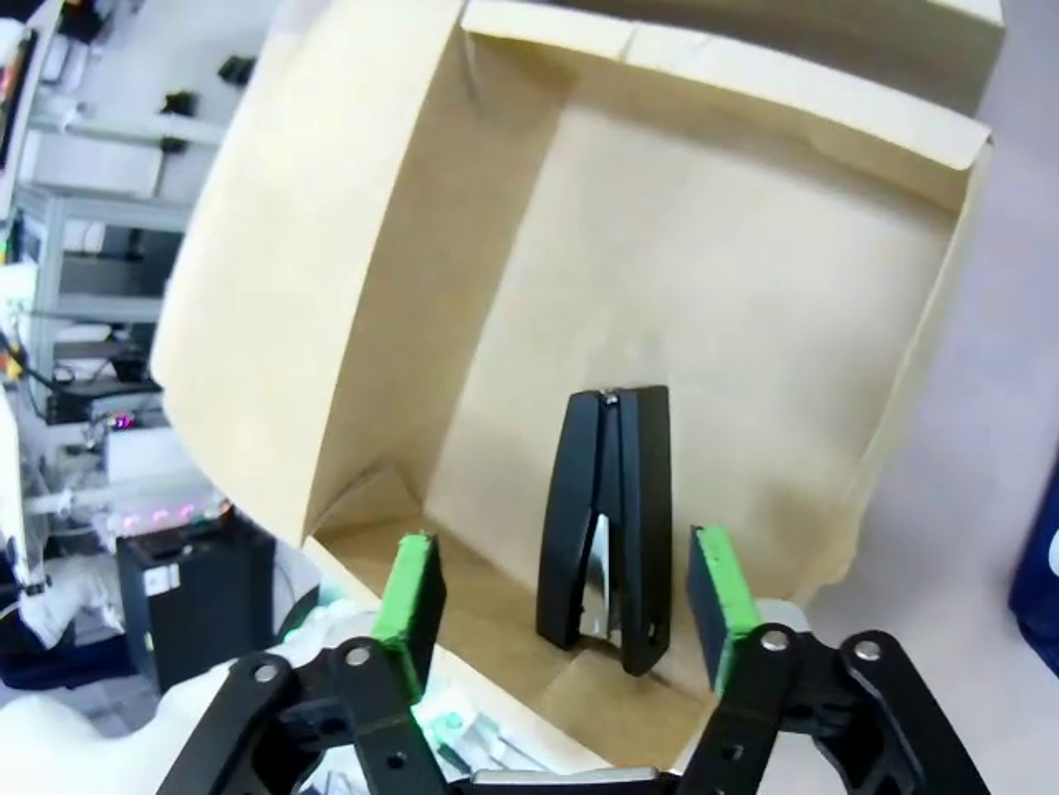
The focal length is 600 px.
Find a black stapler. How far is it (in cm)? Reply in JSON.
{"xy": [604, 578], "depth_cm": 24.3}
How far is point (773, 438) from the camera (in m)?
0.224
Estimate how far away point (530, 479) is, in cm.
28.3
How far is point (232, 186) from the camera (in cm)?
27.5
